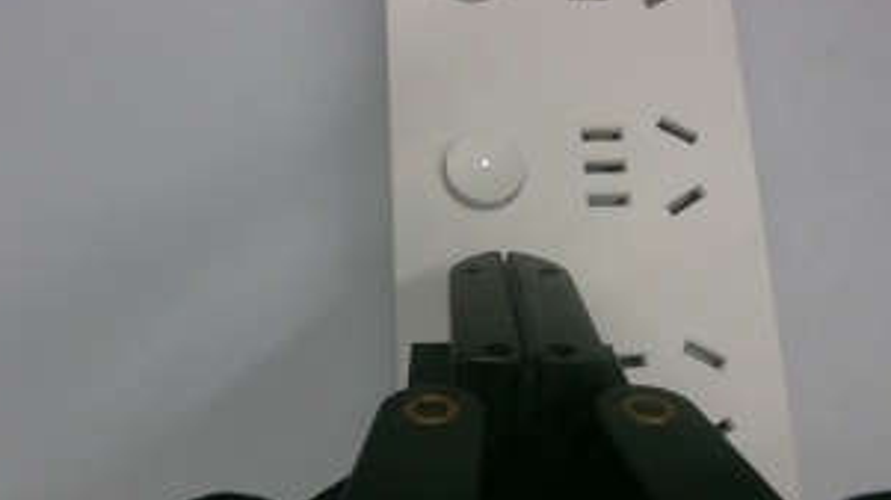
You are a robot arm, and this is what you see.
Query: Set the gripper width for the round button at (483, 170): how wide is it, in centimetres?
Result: 1.5 centimetres
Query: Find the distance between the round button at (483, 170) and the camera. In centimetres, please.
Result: 11.7 centimetres
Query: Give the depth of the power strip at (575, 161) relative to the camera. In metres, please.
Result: 0.119 metres
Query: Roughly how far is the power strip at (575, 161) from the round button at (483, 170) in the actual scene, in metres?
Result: 0.018 metres
